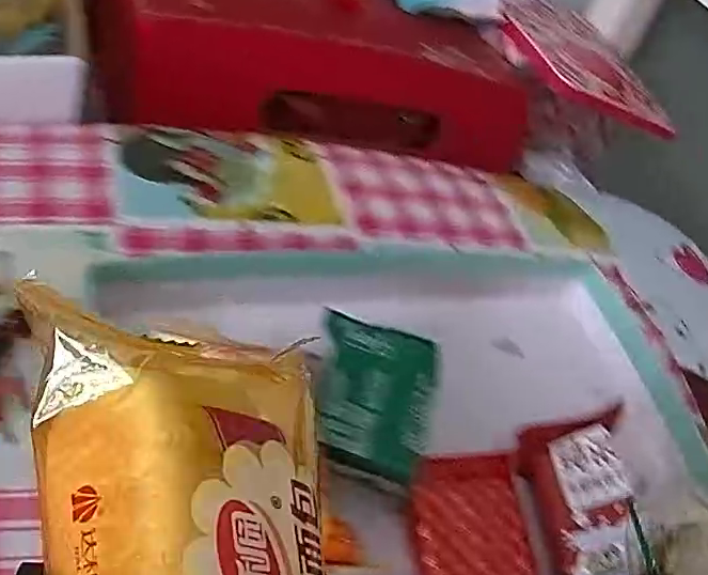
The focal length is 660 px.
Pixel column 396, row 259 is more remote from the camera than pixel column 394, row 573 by 88 millimeters.
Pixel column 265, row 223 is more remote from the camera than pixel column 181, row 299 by 61 millimeters.
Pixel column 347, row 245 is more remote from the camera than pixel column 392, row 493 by 91 millimeters.
